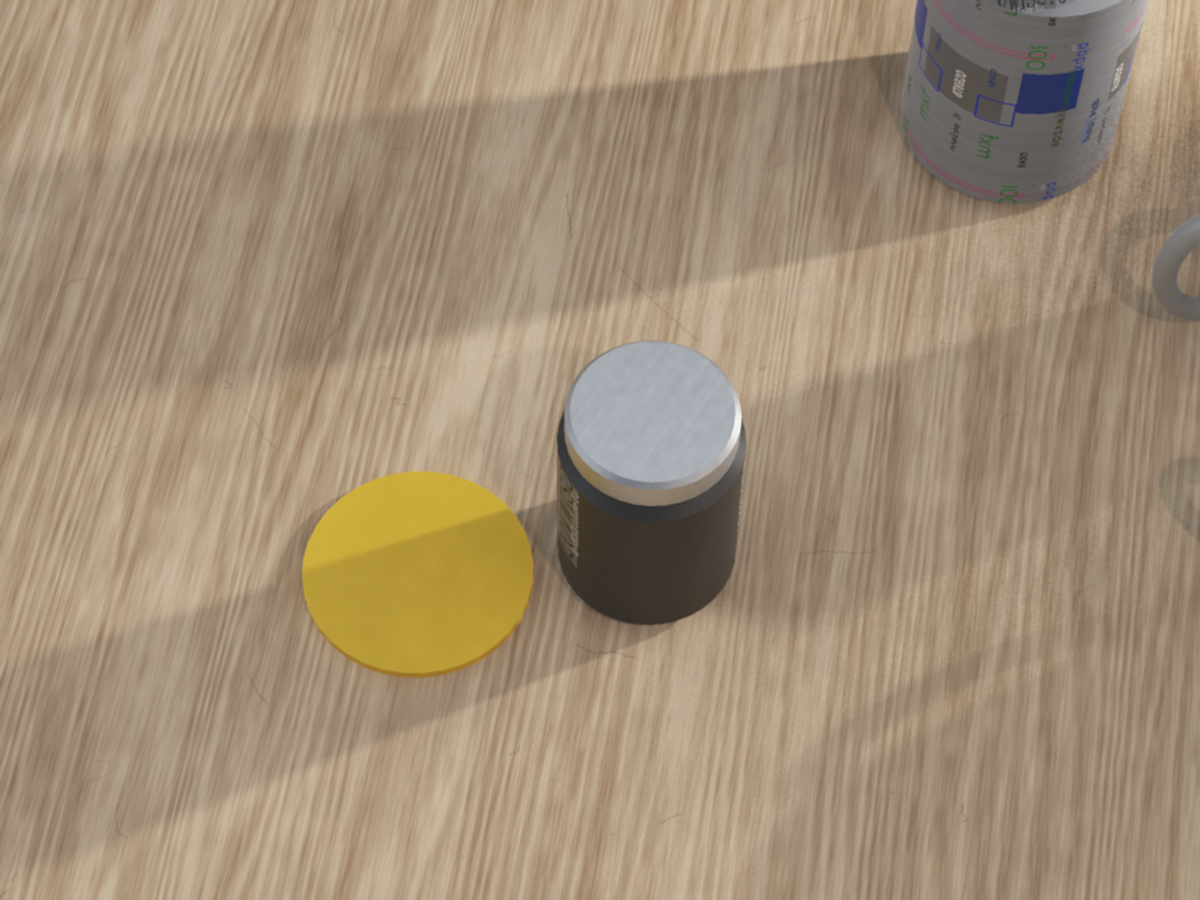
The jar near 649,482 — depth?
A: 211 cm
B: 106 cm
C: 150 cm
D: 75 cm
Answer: B
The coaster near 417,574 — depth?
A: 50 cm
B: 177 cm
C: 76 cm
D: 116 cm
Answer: D
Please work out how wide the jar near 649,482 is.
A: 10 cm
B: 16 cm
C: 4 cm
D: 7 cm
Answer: D
